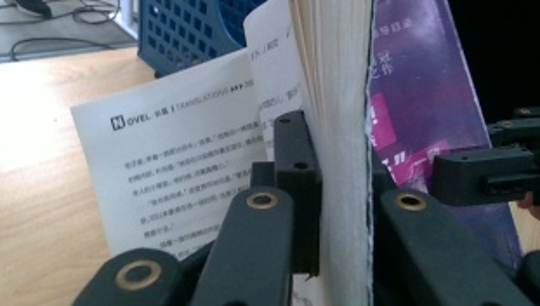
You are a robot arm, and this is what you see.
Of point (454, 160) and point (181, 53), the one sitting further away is point (181, 53).
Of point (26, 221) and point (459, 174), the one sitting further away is point (26, 221).
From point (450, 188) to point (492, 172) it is 2 cm.
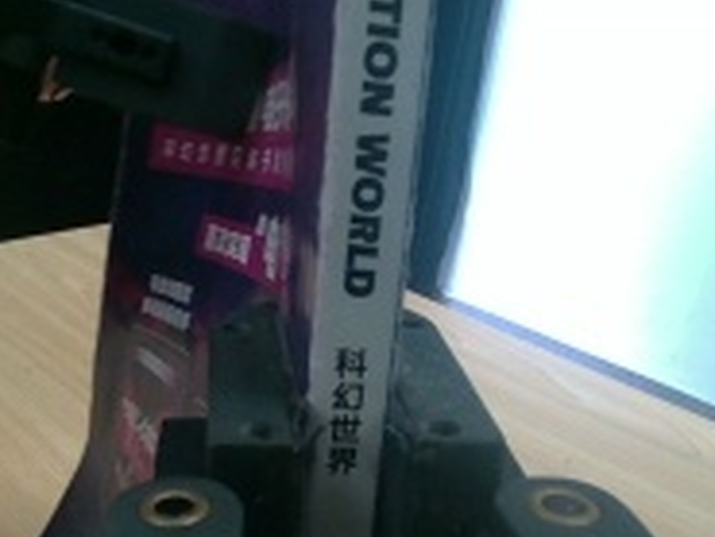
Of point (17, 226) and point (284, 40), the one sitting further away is point (17, 226).
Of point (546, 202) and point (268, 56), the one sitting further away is point (546, 202).
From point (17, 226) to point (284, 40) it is 133 cm.
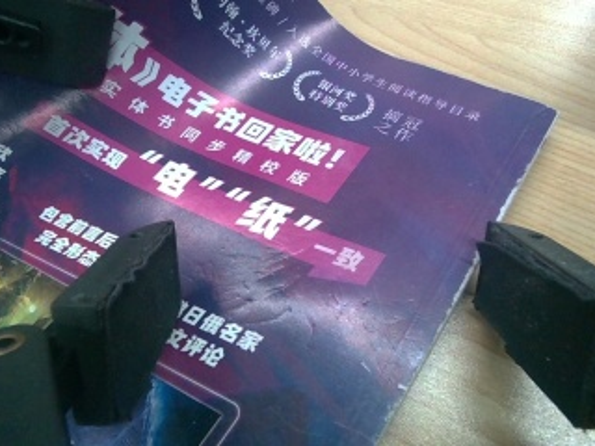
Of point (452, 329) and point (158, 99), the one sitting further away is point (158, 99).
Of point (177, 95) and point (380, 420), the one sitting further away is point (177, 95).
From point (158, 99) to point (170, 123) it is 1 cm.
